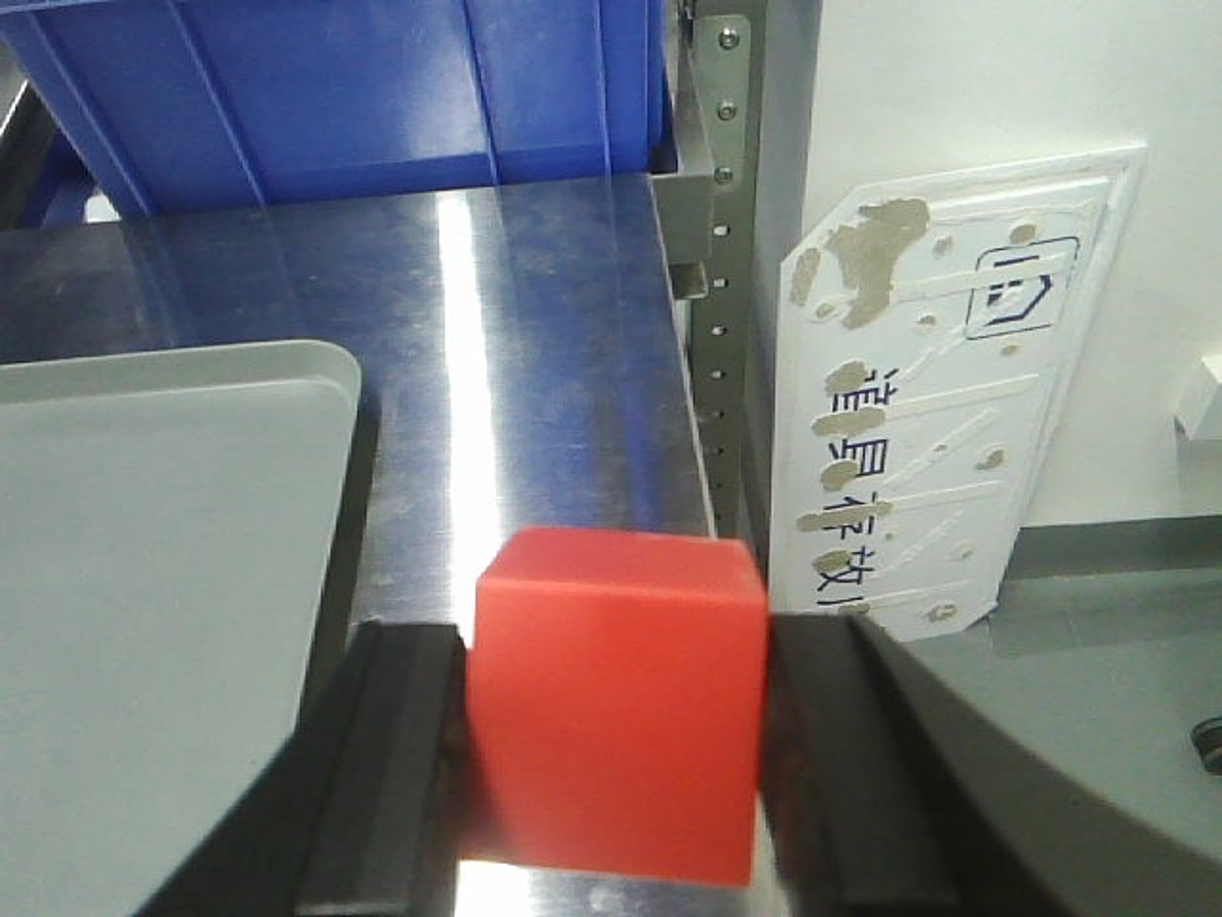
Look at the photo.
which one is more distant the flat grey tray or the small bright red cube flat grey tray
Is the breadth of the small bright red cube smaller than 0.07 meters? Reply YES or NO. YES.
